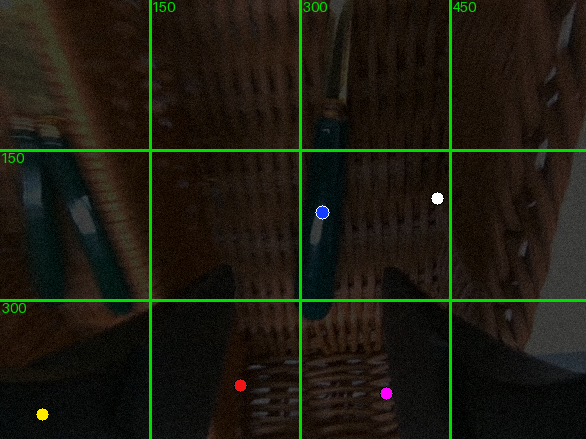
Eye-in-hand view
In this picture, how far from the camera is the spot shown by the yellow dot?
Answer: Estimated at 0.054m.
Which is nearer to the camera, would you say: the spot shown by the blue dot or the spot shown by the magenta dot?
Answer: That would be the spot shown by the blue dot.
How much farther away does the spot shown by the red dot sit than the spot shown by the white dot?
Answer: Just about 0.045m.
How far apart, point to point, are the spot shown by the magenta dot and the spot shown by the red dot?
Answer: Roughly 0.064m.
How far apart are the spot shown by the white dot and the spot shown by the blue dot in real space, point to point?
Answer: About 0.042m, straight-line.
